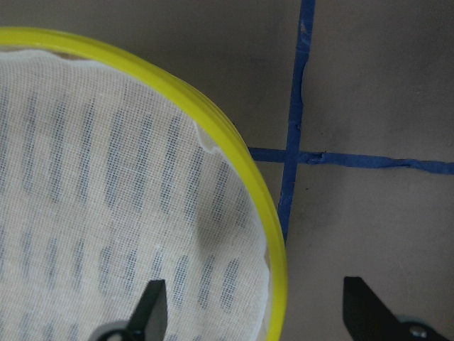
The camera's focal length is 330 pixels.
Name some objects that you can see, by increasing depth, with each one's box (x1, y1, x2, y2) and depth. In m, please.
- yellow round tray: [0, 27, 287, 341], 0.140 m
- white striped cloth: [0, 50, 270, 341], 0.169 m

